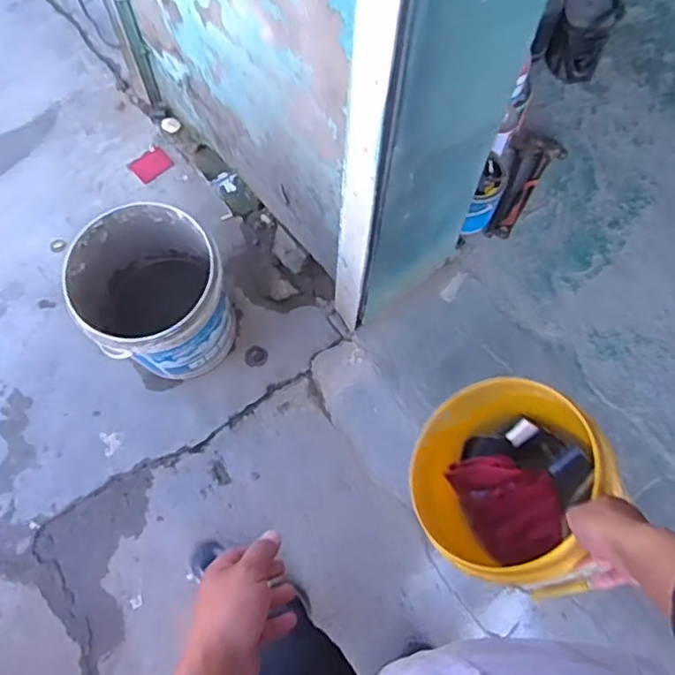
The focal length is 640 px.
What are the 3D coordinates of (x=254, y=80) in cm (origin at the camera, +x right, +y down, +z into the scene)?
(-16.4, -50.4, 125.3)

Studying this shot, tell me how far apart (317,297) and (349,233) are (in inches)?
15.62

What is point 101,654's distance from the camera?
1.364 m

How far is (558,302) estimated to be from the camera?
1577mm

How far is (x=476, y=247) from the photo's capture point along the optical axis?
1.618 meters

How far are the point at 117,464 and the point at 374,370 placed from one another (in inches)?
25.25

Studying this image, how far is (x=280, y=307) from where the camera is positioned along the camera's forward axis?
160.7cm

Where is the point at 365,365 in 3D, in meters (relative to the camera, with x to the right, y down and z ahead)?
(0.066, 0.066, 1.515)

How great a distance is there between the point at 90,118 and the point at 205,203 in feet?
1.419

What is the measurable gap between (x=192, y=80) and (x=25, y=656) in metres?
1.346

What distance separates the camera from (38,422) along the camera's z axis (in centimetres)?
150.6

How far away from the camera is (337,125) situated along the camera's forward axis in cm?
107.4

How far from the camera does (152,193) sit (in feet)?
5.535

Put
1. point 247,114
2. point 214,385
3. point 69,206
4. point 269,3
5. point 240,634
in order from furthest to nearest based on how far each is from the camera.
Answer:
point 69,206, point 214,385, point 247,114, point 269,3, point 240,634

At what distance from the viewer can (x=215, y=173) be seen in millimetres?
1726

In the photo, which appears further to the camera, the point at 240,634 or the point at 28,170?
the point at 28,170

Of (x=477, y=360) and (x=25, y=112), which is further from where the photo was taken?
(x=25, y=112)

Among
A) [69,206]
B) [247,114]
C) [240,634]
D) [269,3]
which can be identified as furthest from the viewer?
[69,206]

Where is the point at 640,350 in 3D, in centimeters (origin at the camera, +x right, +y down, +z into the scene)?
(72.9, 3.1, 153.8)

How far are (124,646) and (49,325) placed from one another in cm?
78.0

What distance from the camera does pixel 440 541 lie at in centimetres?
83.3

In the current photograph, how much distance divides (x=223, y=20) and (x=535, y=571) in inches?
42.22

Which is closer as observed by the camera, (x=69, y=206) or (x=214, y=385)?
(x=214, y=385)
